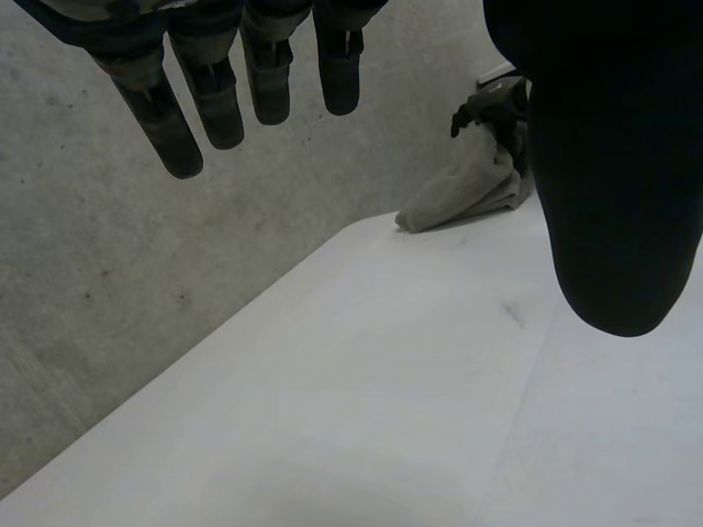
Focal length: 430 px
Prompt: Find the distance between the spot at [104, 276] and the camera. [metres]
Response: 0.608m

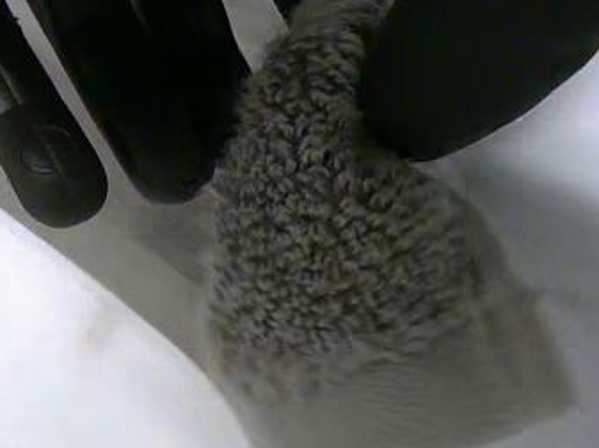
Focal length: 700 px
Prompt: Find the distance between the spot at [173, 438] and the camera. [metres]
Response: 0.239m

